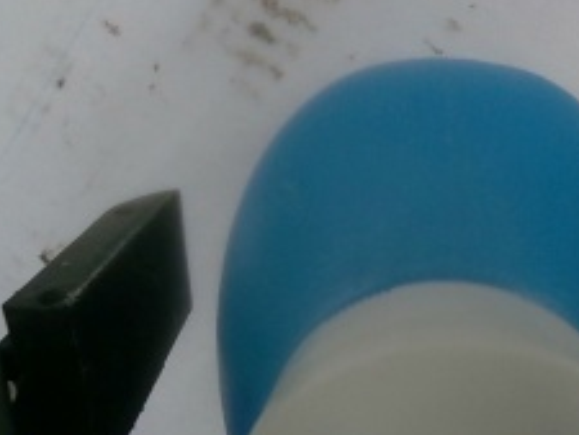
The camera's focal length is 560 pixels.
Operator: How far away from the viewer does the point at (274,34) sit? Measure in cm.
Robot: 21.4 centimeters, roughly.
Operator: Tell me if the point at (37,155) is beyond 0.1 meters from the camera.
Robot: yes
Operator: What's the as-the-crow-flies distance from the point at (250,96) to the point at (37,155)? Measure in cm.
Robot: Looks like 9.5 centimeters.
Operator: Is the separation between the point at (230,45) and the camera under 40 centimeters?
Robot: yes
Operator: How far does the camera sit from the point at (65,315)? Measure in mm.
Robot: About 74 millimeters from the camera.
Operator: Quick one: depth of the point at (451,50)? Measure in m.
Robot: Roughly 0.202 meters.
